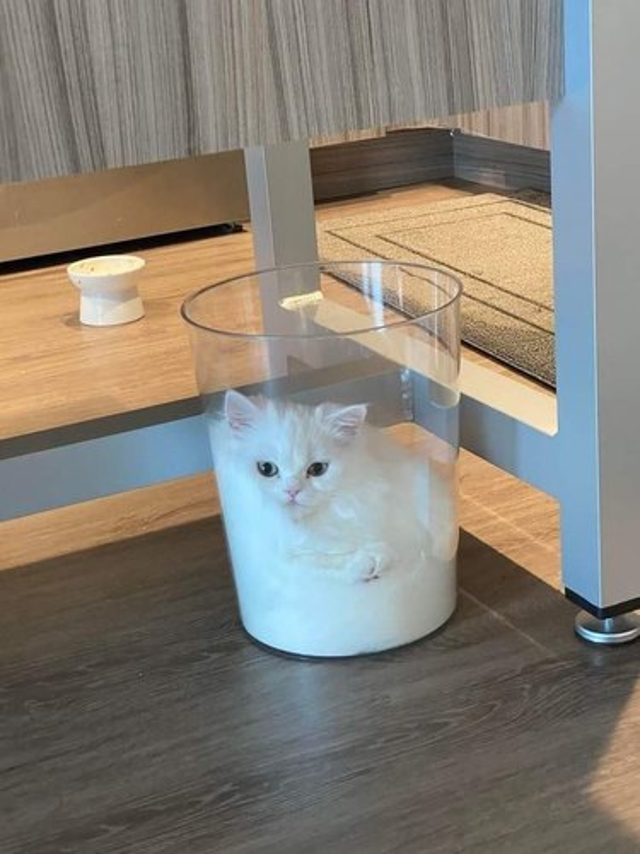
How wide must the gripper open to fit around the clear plastic bin? Give it in cm. Digits only.
21
Where along the depth axis is the white cat, counting from the camera? Give it in cm. Digits only.
161
Compute the real length of the clear plastic bin. Give it in cm. Digits only.
33
